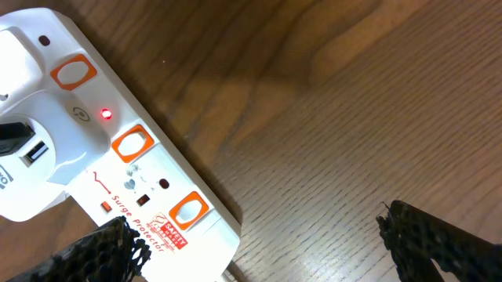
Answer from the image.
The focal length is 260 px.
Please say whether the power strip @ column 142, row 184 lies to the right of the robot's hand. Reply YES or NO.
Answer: NO
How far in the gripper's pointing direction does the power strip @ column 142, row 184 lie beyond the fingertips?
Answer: 58 millimeters
